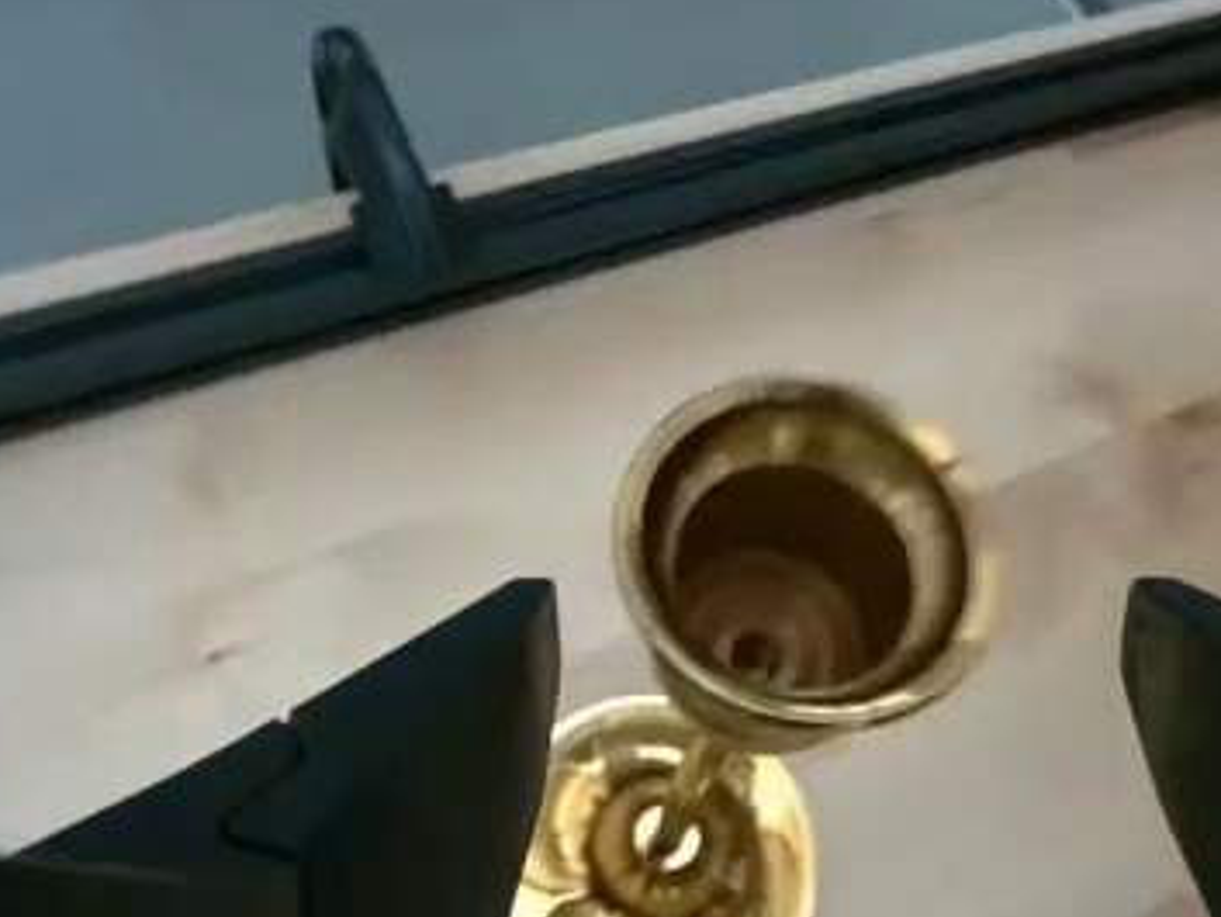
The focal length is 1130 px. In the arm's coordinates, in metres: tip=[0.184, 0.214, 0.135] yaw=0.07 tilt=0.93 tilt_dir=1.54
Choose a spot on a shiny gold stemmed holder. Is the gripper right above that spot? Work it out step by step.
Shiny gold stemmed holder: at (645, 863)
Spot straight below the gripper: (708, 906)
Offset right in the image ≈ -0.014 m
Offset up in the image ≈ 0.007 m
Image right, in the arm's axes = (cos(yaw), sin(yaw)) = (cos(0.07), sin(0.07)) = (0.998, 0.070)
Image up, in the arm's axes = (-sin(yaw), cos(yaw)) = (-0.070, 0.998)
Move = offset right × image right + offset up × image up = -0.014 × (0.998, 0.070) + 0.007 × (-0.070, 0.998) = (-0.014, 0.006) m
Goal = tip + move = (0.184, 0.214) + (-0.014, 0.006) = (0.170, 0.220) m
Length of the move = √((-0.014)² + 0.006²) = 0.015 m
Lined up (within 0.02 m)? 0.015 < 0.02, so yes
